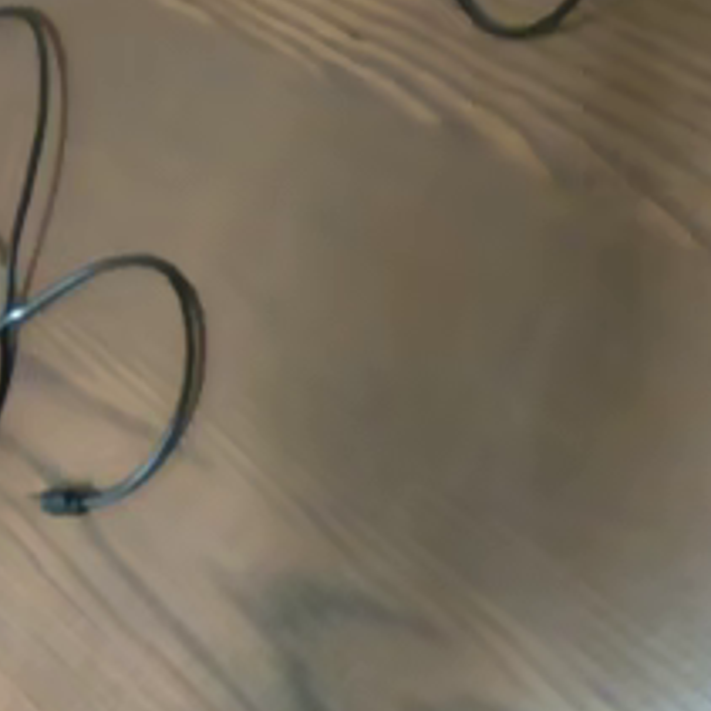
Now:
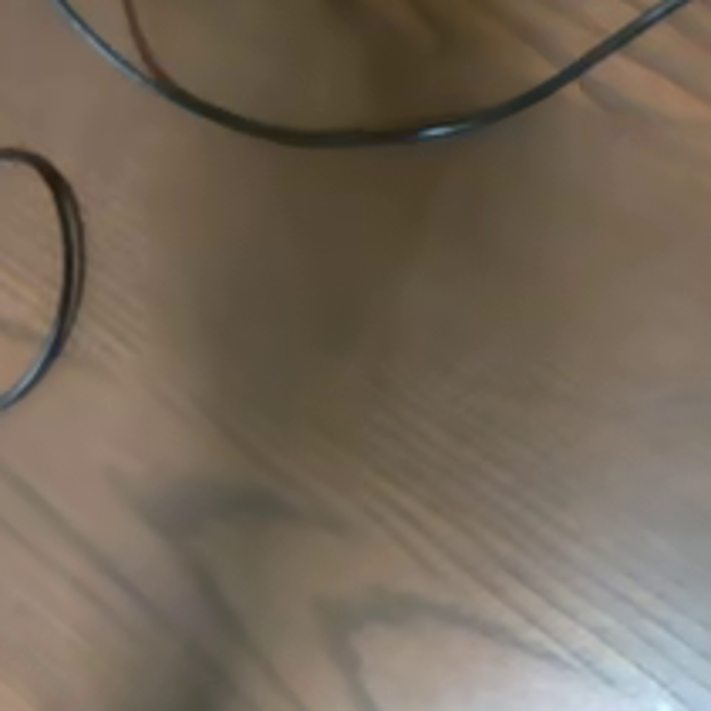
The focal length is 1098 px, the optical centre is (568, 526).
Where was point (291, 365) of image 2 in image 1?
[394, 475]
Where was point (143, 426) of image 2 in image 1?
[248, 523]
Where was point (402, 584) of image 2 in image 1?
[488, 694]
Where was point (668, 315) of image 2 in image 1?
out of view
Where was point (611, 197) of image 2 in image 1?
out of view
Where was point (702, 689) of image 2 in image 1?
out of view
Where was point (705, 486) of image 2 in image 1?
out of view
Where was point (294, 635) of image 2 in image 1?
out of view
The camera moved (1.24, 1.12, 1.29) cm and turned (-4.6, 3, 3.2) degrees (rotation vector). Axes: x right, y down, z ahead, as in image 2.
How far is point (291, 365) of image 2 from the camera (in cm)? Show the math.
Match in image 1: (394, 475)
Lens distortion: small
With the camera's turn undone = (394, 475) rotated by (4.6, -3, -3.2) degrees = (328, 397)
Shift in x = 328 − 291 = 37 px
Pixels from centre = 328 − 568 = -240 px
Depth = (focal length × move right − pixels from centre × move ahead) / shift = (1098 × 1.24 − (-240) × 1.29) / 37 = (1361.52 − (-309.6)) / 37 = 1671.12 / 37 = 45.2 cm
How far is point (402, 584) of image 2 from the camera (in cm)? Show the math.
Match in image 1: (488, 694)
Lens distortion: small
With the camera's turn undone = (488, 694) rotated by (4.6, -3, -3.2) degrees = (438, 611)
Shift in x = 438 − 402 = 36 px
Pixels from centre = 438 − 568 = -130 px
Depth = (focal length × move right − pixels from centre × move ahead) / shift = (1098 × 1.24 − (-130) × 1.29) / 36 = (1361.52 − (-167.7)) / 36 = 1529.22 / 36 = 42.5 cm
